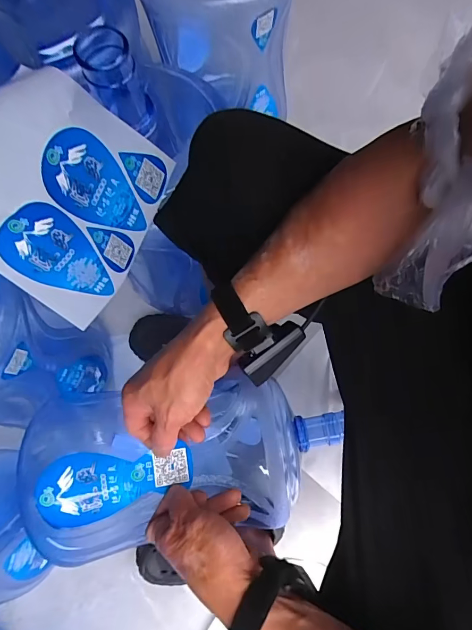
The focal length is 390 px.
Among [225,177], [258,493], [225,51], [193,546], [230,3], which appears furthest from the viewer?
[225,51]

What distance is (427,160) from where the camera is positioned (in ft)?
0.907

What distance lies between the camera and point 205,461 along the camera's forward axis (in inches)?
20.17

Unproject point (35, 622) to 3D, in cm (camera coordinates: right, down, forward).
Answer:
(-36.9, 57.5, 69.9)

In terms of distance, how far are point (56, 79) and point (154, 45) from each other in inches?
12.15

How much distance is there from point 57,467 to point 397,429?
0.439 meters

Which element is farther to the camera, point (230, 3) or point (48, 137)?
point (230, 3)

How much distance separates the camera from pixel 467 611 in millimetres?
287

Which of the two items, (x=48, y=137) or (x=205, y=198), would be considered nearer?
(x=205, y=198)

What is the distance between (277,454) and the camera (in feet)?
1.899

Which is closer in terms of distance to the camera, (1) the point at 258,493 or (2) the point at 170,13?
(1) the point at 258,493

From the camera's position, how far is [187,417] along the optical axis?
0.334 metres

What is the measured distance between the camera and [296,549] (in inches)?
28.04

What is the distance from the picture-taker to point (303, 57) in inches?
46.14

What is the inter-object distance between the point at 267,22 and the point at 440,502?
0.773 meters

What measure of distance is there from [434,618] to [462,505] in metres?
0.098

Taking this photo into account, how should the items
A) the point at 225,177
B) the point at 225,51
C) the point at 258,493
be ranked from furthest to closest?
the point at 225,51, the point at 258,493, the point at 225,177

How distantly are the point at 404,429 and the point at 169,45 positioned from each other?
0.745 meters

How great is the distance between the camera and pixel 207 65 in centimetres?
78.9

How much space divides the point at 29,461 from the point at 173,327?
0.368 m

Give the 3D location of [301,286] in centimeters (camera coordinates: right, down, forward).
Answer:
(5.7, -2.2, 32.8)

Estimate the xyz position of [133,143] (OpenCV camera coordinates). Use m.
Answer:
(-0.113, -0.191, 0.475)

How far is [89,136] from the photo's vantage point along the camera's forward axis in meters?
0.494
